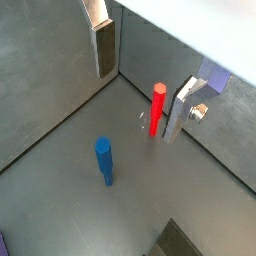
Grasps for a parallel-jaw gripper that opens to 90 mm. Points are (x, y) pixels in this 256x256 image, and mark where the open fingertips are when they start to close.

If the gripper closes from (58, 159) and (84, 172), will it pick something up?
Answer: No

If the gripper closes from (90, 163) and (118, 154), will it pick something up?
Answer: Yes

